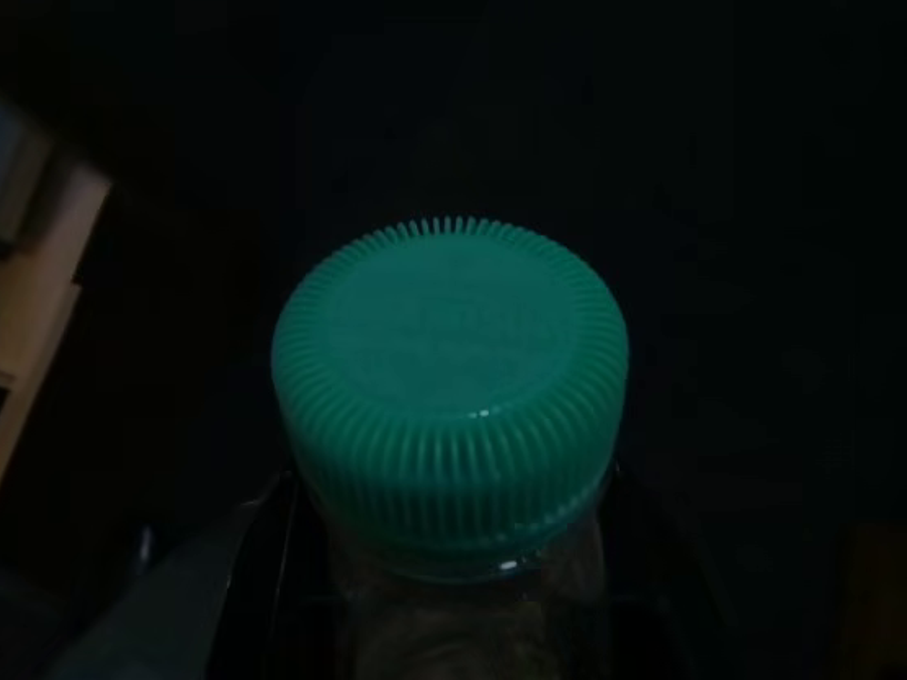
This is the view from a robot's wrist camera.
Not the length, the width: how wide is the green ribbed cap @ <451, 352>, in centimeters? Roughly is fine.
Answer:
I'd say 4 centimeters.
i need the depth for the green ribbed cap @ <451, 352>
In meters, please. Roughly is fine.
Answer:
The depth is 0.06 meters.
